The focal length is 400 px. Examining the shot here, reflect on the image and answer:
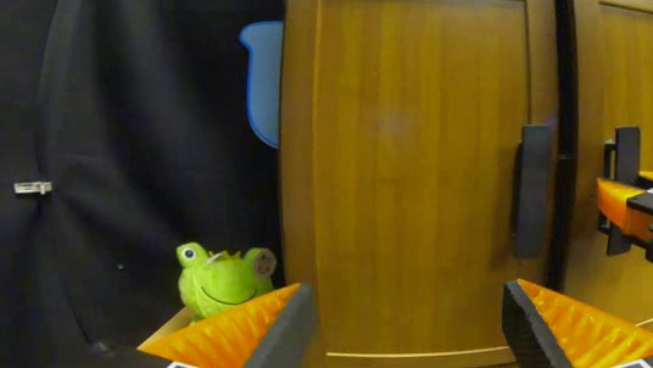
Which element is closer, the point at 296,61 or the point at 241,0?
the point at 296,61

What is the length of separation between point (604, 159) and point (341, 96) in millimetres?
277

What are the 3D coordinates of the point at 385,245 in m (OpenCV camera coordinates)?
(0.057, 0.072, 0.391)

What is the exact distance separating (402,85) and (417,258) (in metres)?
0.200

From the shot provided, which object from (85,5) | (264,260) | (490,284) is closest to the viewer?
(490,284)

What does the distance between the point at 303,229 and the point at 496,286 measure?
8.57 inches

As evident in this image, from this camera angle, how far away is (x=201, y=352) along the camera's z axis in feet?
0.350

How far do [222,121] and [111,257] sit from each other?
47.9 centimetres

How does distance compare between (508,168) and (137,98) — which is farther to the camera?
(137,98)

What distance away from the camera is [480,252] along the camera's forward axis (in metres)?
0.382

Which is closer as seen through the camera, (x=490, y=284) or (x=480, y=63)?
(x=480, y=63)

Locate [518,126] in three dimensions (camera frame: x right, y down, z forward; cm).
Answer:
(18.8, -6.0, 34.7)

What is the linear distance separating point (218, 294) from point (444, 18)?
469 millimetres

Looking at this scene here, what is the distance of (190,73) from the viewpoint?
2.574 ft

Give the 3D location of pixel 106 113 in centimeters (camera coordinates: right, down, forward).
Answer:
(-51.3, -14.7, 78.7)

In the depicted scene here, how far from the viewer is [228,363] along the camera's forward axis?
10.3cm

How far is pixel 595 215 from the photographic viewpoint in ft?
1.100

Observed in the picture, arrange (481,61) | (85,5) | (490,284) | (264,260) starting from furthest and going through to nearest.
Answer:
(85,5), (264,260), (490,284), (481,61)

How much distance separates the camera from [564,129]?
1.127 ft

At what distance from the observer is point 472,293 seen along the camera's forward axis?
395mm

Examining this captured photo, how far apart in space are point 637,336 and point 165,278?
0.951 metres

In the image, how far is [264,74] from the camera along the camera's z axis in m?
0.790

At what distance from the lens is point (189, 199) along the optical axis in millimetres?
843
